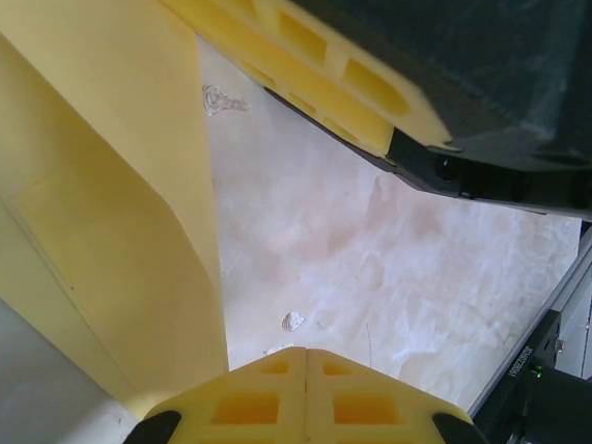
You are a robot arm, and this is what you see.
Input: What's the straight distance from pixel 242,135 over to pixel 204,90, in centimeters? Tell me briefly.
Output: The Euclidean distance from pixel 242,135 to pixel 204,90 measures 1.5cm.
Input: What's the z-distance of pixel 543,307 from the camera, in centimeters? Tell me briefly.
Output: The range from the camera to pixel 543,307 is 37.3cm.
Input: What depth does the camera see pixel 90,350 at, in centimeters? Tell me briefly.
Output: The depth of pixel 90,350 is 8.8cm.
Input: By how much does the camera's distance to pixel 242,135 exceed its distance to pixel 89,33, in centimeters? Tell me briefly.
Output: The range offset of pixel 242,135 beyond pixel 89,33 is 2.9cm.
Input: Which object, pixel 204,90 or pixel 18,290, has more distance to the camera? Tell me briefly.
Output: From the camera's viewpoint, the farther of pixel 204,90 and pixel 18,290 is pixel 204,90.
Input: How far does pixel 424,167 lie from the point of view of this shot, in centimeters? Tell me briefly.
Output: Relative to the camera, pixel 424,167 sits at a depth of 8.1cm.
